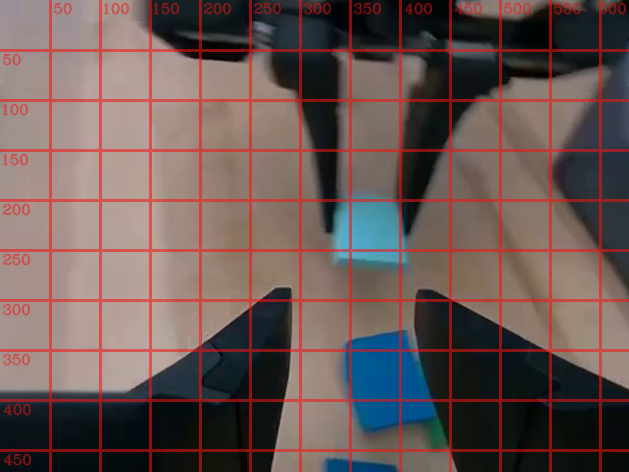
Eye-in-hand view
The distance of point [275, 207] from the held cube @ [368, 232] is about 3.3 inches.
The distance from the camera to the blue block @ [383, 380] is 7.0 inches.
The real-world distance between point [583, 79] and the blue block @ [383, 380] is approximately 12.8 inches.
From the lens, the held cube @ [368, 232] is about 7.1 inches away.
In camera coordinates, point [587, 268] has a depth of 9.7 inches.
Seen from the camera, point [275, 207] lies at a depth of 9.8 inches.
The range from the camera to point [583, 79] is 13.9 inches.
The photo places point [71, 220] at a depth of 9.1 inches.
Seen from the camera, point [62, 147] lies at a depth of 10.3 inches.
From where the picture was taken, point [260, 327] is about 3.2 inches away.
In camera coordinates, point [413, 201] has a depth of 7.4 inches.
